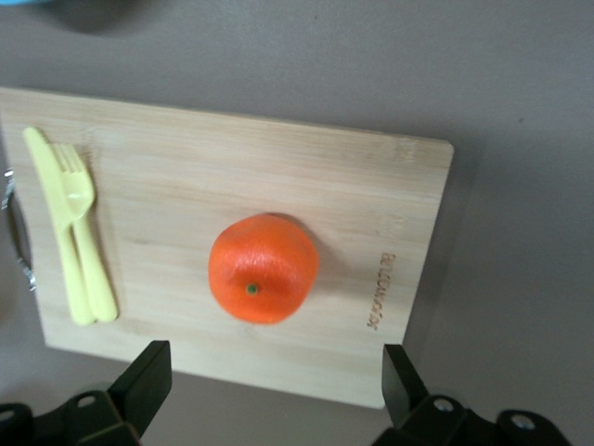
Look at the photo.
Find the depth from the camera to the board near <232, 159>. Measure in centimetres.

25.7 centimetres.

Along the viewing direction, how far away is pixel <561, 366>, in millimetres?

303 millimetres.

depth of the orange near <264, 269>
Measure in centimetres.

22.7 centimetres.

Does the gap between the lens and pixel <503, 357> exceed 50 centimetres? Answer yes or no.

No.

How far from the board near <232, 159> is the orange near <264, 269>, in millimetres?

85 millimetres.

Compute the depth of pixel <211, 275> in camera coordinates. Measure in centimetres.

23.9 centimetres.

